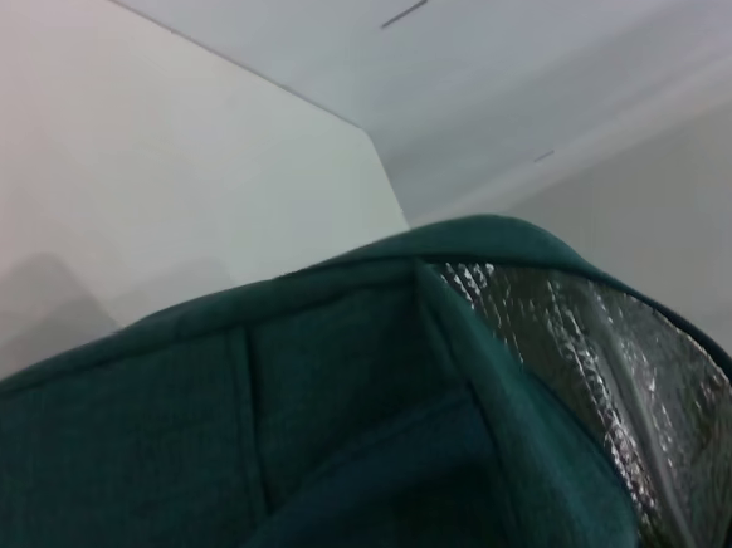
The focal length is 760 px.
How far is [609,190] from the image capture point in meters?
1.424

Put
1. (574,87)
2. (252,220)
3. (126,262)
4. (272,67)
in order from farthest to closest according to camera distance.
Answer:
(574,87)
(272,67)
(252,220)
(126,262)

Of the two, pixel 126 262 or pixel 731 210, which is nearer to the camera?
pixel 126 262

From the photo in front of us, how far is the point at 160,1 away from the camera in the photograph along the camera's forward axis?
0.483 meters

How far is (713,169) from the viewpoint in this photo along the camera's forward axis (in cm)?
136.1

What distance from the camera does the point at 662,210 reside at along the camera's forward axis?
1.394m

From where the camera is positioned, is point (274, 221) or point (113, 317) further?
point (274, 221)

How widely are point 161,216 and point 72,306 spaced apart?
10.2 cm

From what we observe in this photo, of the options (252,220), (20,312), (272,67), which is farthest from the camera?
(272,67)

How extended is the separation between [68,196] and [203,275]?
9.7cm

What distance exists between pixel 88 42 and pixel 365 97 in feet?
1.187

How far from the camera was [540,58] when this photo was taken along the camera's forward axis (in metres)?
0.823

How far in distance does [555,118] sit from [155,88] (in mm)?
717

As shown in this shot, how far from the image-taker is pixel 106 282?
358 mm

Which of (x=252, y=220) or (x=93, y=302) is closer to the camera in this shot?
(x=93, y=302)

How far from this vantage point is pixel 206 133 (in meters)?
0.508

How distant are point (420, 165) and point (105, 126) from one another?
0.679m

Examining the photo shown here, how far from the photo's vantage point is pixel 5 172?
32.8 centimetres

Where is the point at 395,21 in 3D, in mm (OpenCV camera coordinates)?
(24, -204, 621)

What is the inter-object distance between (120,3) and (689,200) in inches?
45.74

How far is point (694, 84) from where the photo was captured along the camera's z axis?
115.5 cm

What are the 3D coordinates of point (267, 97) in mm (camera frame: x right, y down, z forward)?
(-81, -145, 630)

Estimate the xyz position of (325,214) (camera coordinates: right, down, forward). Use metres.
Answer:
(-0.034, -0.050, 0.643)
